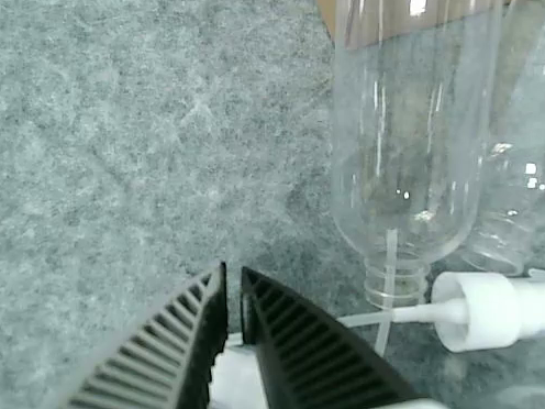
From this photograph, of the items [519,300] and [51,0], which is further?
[51,0]

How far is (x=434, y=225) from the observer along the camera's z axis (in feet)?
0.49

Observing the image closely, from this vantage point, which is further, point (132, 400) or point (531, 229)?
point (531, 229)

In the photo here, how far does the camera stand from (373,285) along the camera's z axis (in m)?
0.15

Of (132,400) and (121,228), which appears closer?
(132,400)

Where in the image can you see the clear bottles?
(420,78)

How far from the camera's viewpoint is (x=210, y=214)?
0.15 m

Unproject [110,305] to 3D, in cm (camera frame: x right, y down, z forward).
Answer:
(-4.9, 3.0, 15.1)

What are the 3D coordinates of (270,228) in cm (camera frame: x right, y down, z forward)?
(0.0, 0.7, 15.3)

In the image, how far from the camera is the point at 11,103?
170 mm

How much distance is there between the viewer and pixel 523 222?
148mm

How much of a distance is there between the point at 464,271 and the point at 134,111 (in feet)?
0.38

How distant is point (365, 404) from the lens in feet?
0.27

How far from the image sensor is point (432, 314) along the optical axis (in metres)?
0.14

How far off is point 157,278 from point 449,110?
0.11m

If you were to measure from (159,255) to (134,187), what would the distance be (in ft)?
0.08

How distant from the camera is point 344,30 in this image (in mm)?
163

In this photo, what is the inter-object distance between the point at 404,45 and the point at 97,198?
0.361 feet
